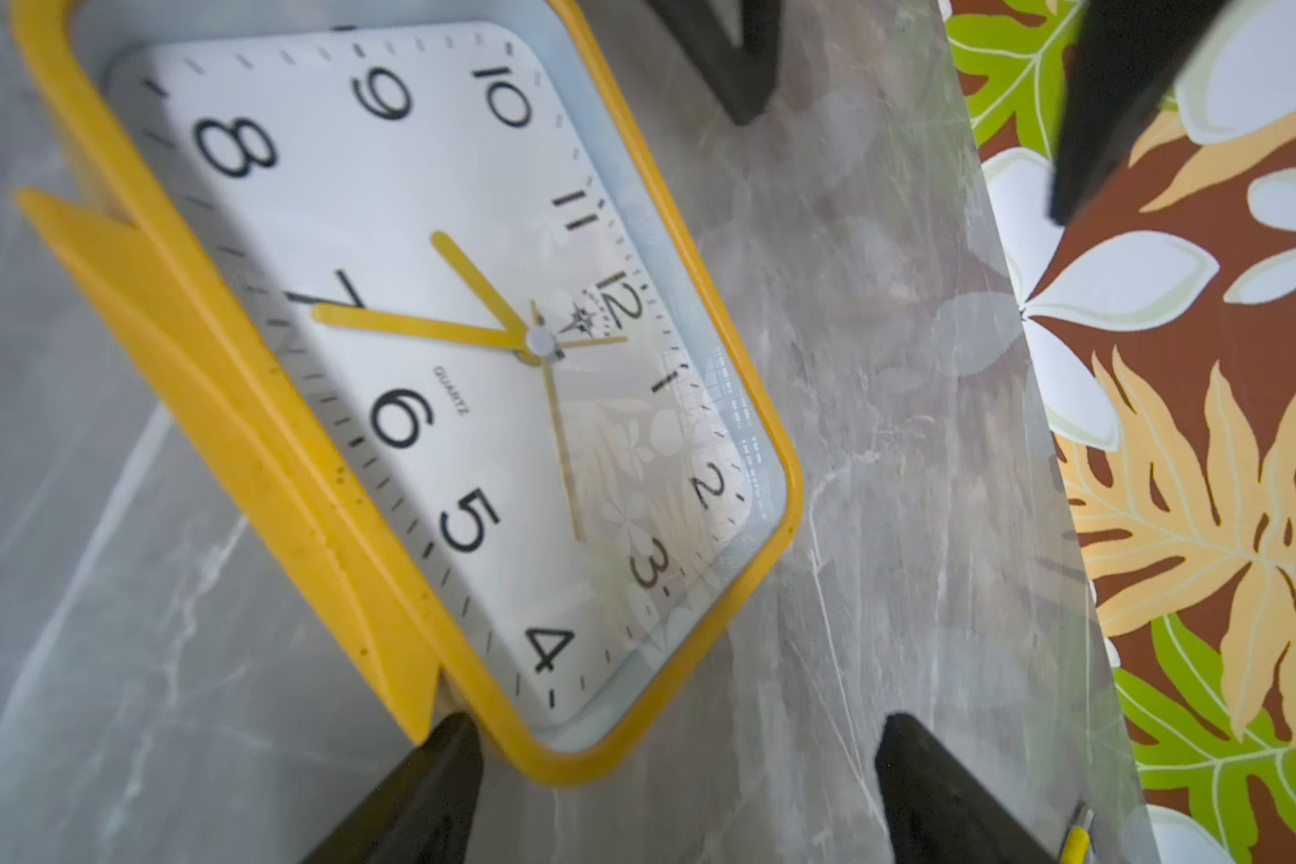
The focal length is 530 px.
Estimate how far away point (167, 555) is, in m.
0.098
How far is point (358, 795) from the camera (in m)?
0.110
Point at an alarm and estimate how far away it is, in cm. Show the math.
Location: (377, 248)
Edges: (202, 454), (640, 135)
Apparent size = √((640 - 202)² + (454 - 135)²) = 542 px
Actual size ≈ 12.1 cm
Depth = focal length · actual size / apparent size = 530 · 12.1 / 542 = 11.8 cm
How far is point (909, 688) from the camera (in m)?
0.236
